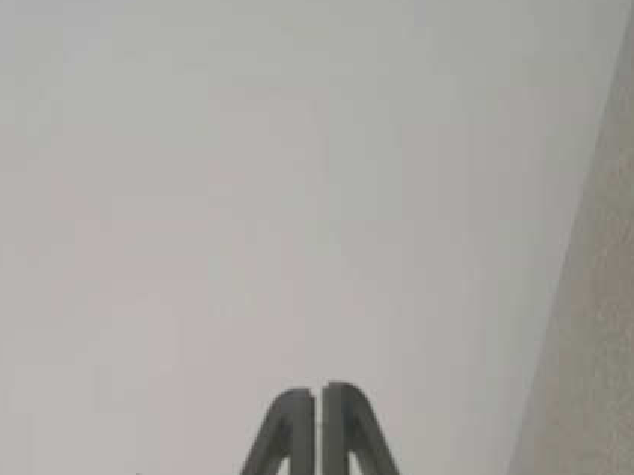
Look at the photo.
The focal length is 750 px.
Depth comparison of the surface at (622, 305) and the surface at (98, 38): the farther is the surface at (98, 38).
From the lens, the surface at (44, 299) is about 0.545m away.
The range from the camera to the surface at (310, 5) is 0.490m.
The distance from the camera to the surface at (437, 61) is 0.508m.
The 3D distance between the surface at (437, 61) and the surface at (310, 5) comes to 0.092m.
